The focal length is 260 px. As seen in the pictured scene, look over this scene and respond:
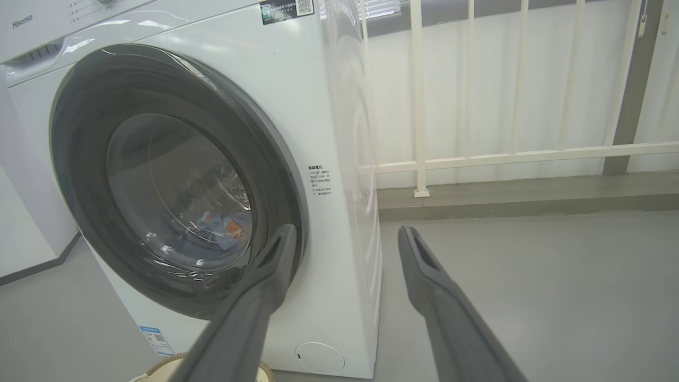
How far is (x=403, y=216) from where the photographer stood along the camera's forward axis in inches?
44.36

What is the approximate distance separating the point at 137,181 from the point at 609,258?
123.0 cm

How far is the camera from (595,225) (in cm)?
90.4

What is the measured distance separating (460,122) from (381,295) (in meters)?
0.78

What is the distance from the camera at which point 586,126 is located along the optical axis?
0.98 meters

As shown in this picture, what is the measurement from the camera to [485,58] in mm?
966

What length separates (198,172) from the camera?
1.585 ft

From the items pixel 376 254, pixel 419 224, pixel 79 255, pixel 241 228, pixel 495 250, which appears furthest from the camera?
pixel 79 255

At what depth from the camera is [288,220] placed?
361 mm

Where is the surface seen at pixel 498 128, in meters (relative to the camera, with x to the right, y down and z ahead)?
(0.661, -0.254, 1.057)

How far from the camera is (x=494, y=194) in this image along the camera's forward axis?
1.12 meters

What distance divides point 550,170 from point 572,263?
0.55m

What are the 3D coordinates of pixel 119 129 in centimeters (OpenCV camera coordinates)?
(-35.2, -9.7, 41.0)

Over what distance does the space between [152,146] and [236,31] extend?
11.24 inches

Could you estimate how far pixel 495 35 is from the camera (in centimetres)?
93.0

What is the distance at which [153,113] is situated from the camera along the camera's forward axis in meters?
0.37

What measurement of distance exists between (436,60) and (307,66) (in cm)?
87.9

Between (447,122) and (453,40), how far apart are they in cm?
30.5

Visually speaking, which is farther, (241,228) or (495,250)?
(495,250)

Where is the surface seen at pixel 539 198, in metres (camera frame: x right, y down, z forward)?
(0.833, 0.034, 1.053)

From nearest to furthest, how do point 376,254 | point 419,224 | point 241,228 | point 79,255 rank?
point 241,228
point 376,254
point 419,224
point 79,255

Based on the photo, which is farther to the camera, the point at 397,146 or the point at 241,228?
the point at 397,146

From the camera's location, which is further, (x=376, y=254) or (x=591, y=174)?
(x=591, y=174)
